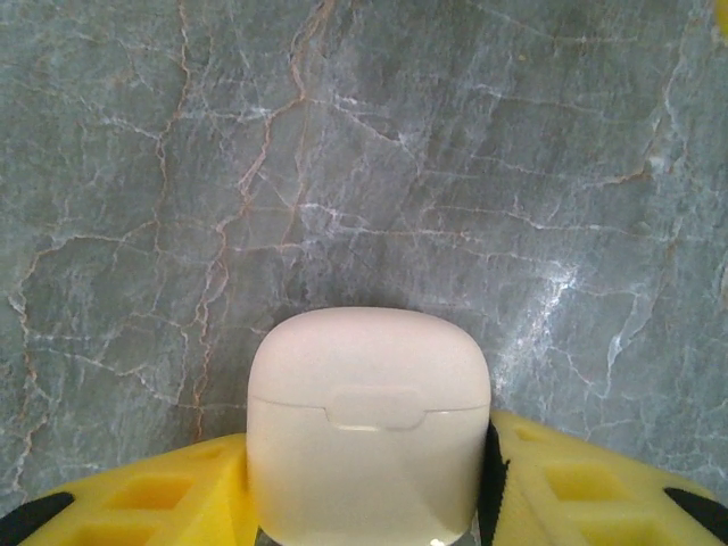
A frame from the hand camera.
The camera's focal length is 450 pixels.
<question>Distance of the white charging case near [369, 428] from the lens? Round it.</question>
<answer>7 centimeters</answer>
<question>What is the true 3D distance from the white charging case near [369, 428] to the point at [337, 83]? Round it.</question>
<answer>7 centimeters</answer>
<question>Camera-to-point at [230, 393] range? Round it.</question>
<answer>9 centimeters</answer>
